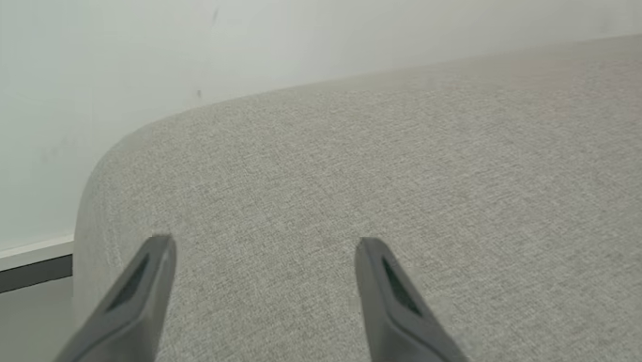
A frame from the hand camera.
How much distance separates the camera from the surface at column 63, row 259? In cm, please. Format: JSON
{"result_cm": 62.4}

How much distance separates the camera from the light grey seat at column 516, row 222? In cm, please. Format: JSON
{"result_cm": 22.4}

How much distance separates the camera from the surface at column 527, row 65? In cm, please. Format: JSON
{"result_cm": 38.4}

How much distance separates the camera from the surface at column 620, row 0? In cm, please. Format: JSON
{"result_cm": 85.8}

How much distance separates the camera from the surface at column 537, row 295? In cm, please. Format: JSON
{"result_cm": 18.7}

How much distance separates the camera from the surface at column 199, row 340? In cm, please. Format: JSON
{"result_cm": 18.7}

